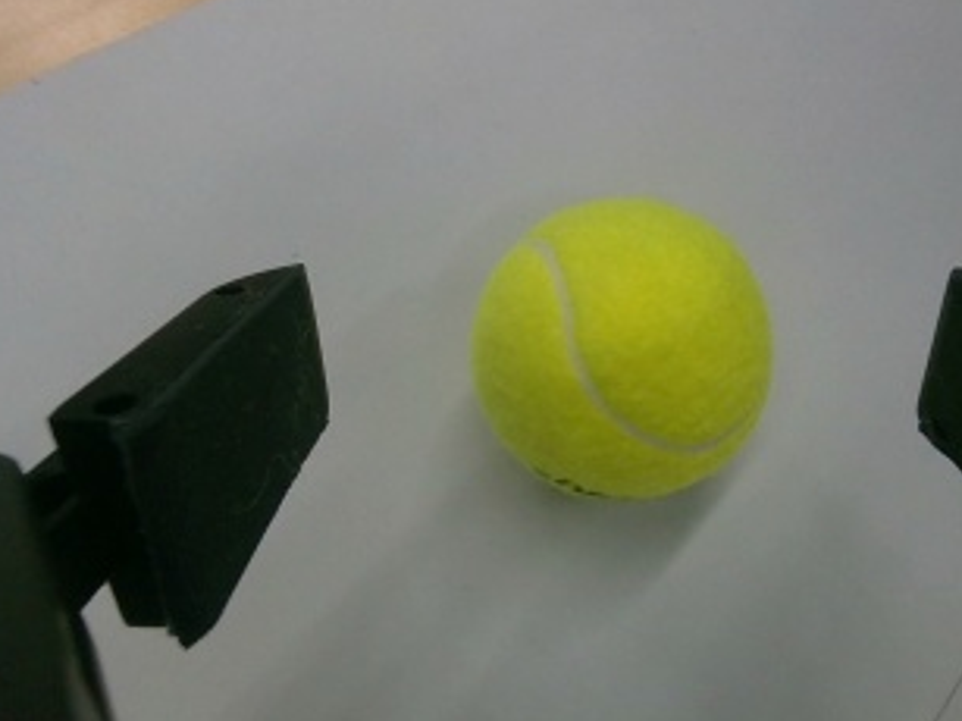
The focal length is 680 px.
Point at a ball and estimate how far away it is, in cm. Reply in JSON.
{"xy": [622, 349], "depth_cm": 12.3}
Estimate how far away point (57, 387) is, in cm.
16.4
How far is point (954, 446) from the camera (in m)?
0.088
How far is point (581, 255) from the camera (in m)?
0.129
